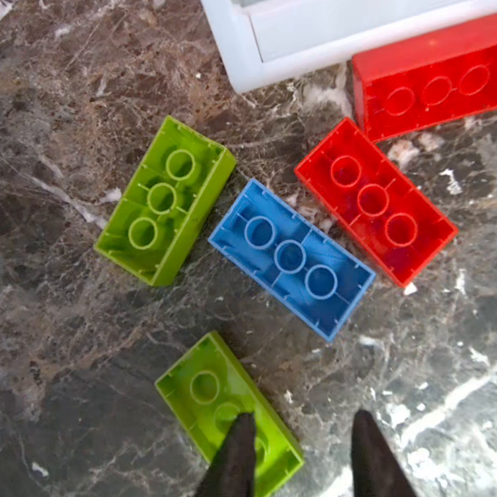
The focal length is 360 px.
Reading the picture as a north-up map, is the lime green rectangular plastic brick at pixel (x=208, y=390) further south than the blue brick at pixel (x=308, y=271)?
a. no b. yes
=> b. yes
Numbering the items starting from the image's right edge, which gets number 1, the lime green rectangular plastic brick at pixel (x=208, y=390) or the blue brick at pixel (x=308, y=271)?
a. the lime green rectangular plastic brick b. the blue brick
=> b. the blue brick
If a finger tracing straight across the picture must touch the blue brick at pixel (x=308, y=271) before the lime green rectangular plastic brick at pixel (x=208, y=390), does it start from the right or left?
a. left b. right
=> b. right
